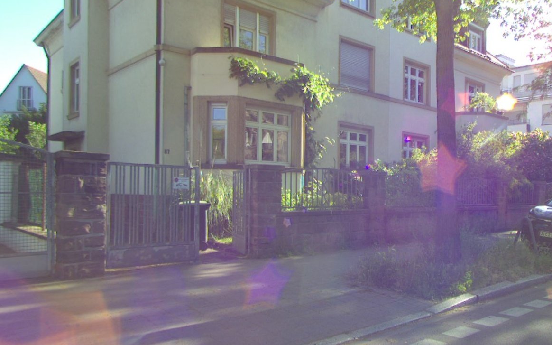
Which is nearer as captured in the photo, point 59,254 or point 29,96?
point 59,254

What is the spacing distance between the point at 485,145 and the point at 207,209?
46.4ft

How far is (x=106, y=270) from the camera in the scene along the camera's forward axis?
299 inches

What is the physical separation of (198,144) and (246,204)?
4.49 metres

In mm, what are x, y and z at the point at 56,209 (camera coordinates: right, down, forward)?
(-3226, 536, 7307)

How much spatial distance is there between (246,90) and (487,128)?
14025mm

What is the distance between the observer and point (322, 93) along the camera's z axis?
622 inches

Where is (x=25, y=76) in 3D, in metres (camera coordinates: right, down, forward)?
(-27.95, -10.32, 56.47)

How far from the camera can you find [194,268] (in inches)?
309

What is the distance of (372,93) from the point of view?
18957 millimetres

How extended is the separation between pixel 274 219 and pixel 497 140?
16.1 m

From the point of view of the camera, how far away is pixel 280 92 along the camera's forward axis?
46.9 ft

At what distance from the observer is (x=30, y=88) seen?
5645 centimetres

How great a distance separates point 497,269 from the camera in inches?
300

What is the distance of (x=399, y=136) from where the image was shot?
20037 millimetres

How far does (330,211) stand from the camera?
34.2 feet

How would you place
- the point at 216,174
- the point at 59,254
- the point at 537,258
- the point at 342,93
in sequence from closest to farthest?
the point at 59,254
the point at 537,258
the point at 216,174
the point at 342,93

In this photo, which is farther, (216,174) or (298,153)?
(298,153)

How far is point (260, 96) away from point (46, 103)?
13.7 m

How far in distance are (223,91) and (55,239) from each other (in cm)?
722

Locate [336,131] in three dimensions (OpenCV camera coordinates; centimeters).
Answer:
(232, -150, 1767)

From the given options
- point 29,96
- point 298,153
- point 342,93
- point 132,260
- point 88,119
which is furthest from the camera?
point 29,96

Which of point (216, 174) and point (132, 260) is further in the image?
point (216, 174)
